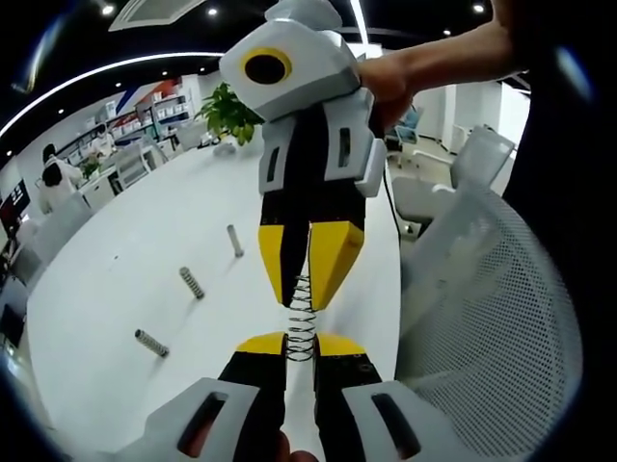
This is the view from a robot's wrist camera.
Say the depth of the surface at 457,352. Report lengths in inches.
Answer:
approx. 6.0 in
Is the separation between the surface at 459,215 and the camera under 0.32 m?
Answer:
yes
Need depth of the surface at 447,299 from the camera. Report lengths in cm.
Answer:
approx. 20.5 cm
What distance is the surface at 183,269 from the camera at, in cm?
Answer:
approx. 22.9 cm
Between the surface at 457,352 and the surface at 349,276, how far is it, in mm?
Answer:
approx. 184 mm
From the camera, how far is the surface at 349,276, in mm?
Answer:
approx. 282 mm
